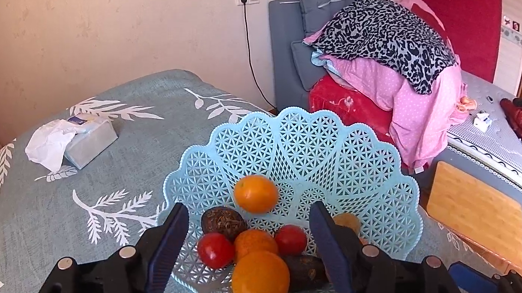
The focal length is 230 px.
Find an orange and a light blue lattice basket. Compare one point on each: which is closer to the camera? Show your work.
Orange: at (256, 194), depth ≈ 19.6 cm
Light blue lattice basket: at (326, 146), depth ≈ 23.9 cm
Compare the depths: 19.6 < 23.9
Closer: orange
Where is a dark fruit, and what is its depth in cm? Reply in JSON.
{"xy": [224, 223], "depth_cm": 18.5}
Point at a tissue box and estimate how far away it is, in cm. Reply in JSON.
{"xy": [83, 139], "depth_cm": 28.7}
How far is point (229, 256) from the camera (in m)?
0.161
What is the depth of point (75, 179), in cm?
27.1
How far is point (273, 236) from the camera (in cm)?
17.9
